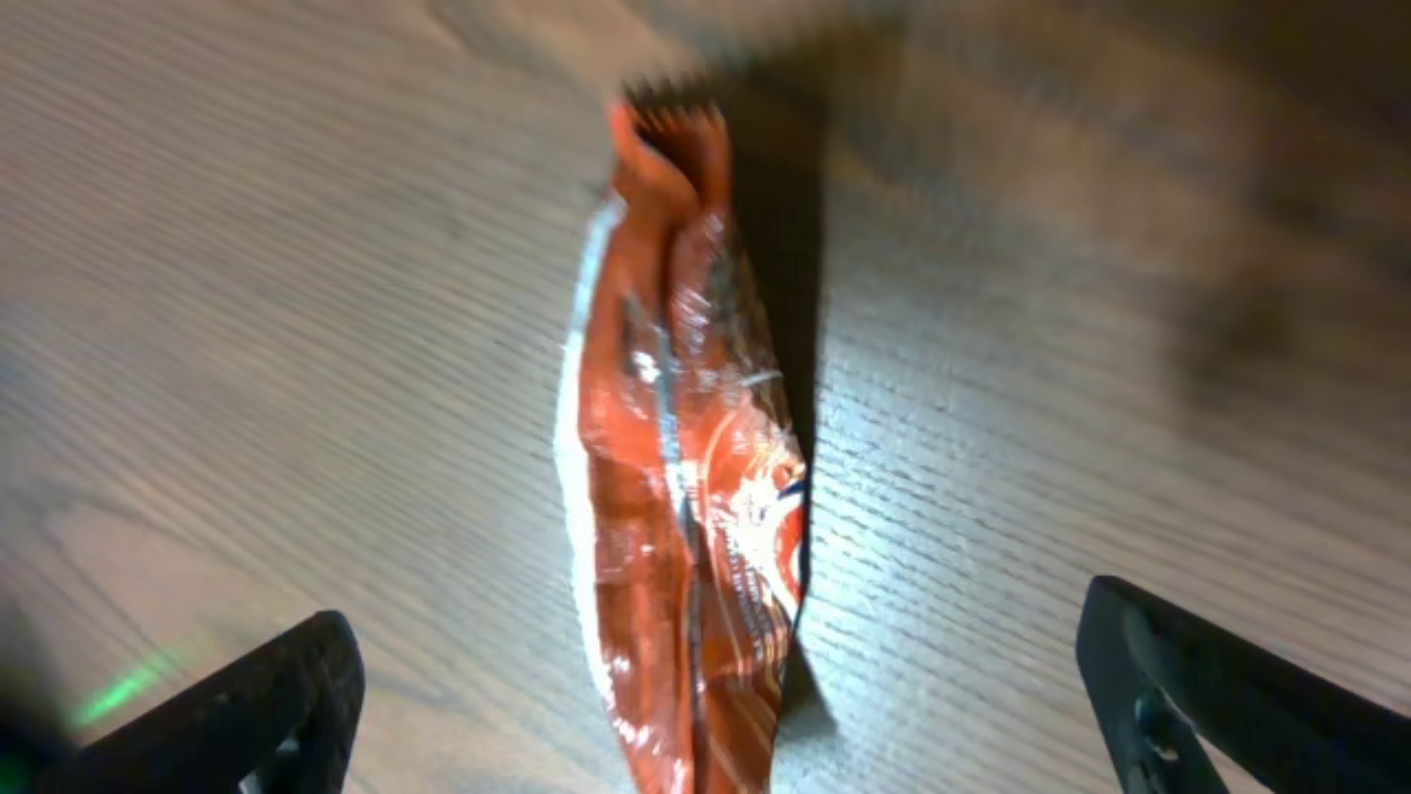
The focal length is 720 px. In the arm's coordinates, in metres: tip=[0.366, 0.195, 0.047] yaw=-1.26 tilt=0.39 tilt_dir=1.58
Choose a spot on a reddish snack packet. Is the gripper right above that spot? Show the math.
Reddish snack packet: pixel (684, 470)
Where the gripper would land: (793, 498)
Offset right in the image ~ -0.018 m
Offset up in the image ~ 0.009 m
Image right, in the arm's axes = (cos(yaw), sin(yaw)) = (cos(-1.26), sin(-1.26)) = (0.306, -0.952)
Image up, in the arm's axes = (-sin(yaw), cos(yaw)) = (0.952, 0.306)
Move = offset right * image right + offset up * image up = -0.018 * (0.306, -0.952) + 0.009 * (0.952, 0.306) = (0.003, 0.020) m
Goal = tip + move = (0.366, 0.195) + (0.003, 0.020) = (0.369, 0.215) m
Distance to move = sqrt(0.003**2 + 0.020**2) = 0.02022 m
Lined up (within 0.02 m)? 0.02022 >= 0.02, so no
